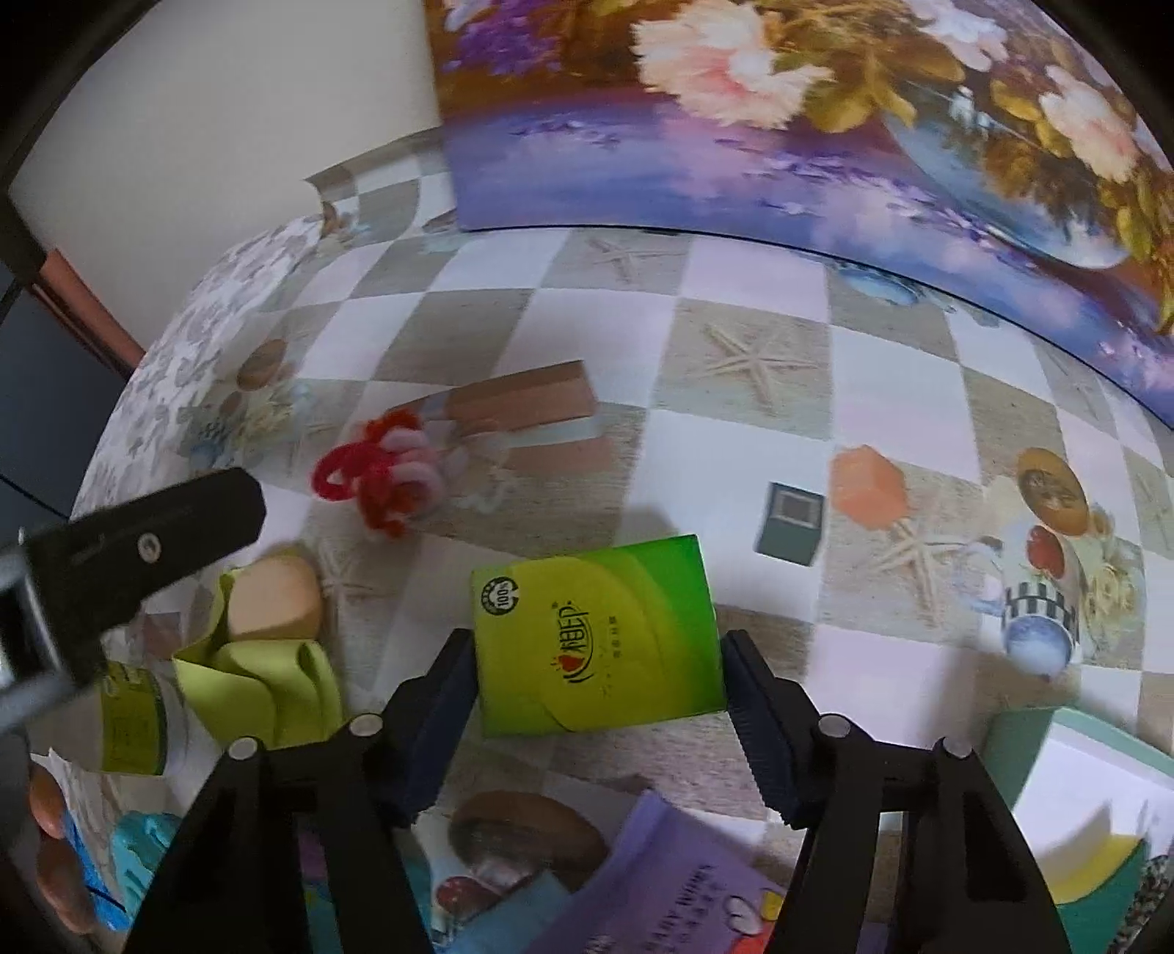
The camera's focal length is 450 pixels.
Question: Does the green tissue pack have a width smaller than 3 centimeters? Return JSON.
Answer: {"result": false}

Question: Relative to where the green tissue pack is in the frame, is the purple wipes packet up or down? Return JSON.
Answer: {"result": "down"}

